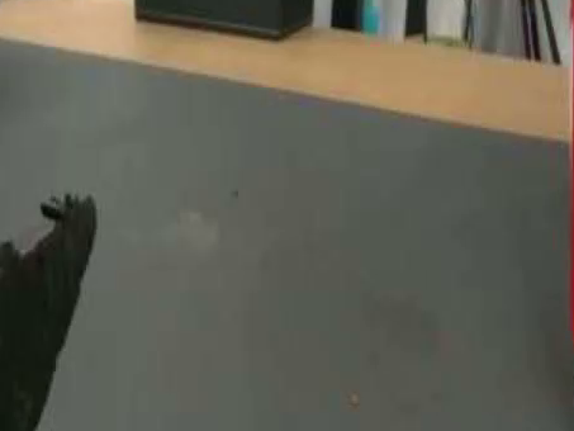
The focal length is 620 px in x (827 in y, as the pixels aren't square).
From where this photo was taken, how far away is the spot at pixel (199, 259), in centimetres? 35.6 centimetres from the camera.
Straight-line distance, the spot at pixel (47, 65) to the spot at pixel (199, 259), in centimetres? About 36.5 centimetres, straight-line.
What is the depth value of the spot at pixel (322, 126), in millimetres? Estimated at 532 millimetres.
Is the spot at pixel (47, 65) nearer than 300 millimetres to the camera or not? No.
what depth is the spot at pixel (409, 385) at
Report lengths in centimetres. Looks like 27.7 centimetres.
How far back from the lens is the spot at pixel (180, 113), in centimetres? 54.0 centimetres.
